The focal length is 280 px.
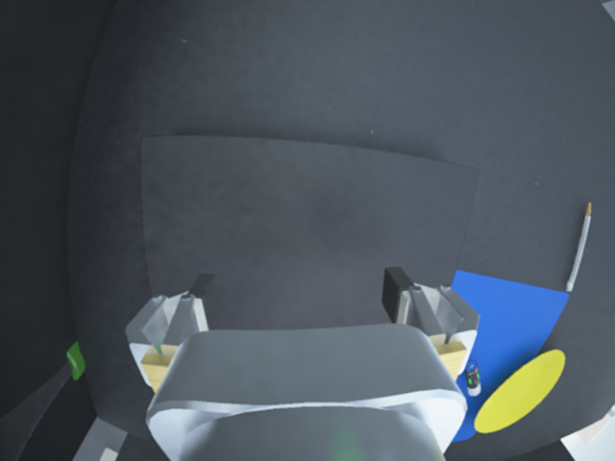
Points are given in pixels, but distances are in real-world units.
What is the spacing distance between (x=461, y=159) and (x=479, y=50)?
11.0 centimetres

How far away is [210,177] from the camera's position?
17.0cm

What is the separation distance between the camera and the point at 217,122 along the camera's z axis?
8.05 inches

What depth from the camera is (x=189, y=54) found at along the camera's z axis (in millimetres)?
185

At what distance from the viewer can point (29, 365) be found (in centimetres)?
17.3

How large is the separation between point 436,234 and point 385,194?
50 mm

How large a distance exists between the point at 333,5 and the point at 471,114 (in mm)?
151

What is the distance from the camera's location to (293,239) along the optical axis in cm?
18.4

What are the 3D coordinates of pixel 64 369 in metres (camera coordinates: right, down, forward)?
(-0.324, 0.185, 0.243)

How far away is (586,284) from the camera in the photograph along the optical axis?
0.900 feet

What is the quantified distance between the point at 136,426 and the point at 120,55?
516mm

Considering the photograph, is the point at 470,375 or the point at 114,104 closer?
the point at 114,104

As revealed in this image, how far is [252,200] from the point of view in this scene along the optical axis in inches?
6.91

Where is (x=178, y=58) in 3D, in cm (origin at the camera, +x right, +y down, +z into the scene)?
(-10.7, -14.3, 18.6)

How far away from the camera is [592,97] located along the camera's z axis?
7.64 inches

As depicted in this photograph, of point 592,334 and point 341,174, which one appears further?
point 592,334

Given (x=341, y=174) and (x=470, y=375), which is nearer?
(x=341, y=174)
